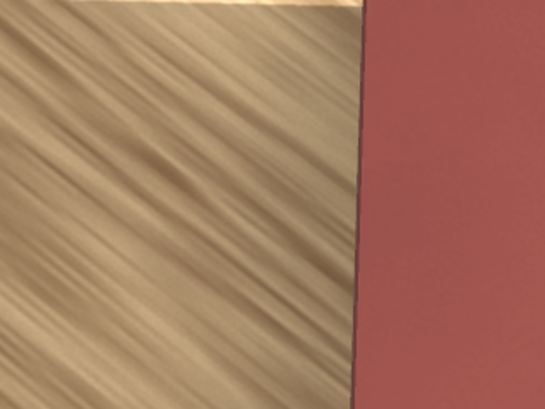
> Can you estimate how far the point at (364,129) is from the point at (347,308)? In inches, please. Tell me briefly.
Best guess: 2.9 inches.
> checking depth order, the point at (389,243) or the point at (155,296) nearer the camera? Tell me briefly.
The point at (389,243), by the look of it.
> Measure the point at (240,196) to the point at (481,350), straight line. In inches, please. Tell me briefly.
4.1 inches or so.
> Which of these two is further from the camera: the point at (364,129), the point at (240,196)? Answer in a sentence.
I think the point at (240,196).
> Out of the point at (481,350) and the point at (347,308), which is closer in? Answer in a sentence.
That's the point at (481,350).
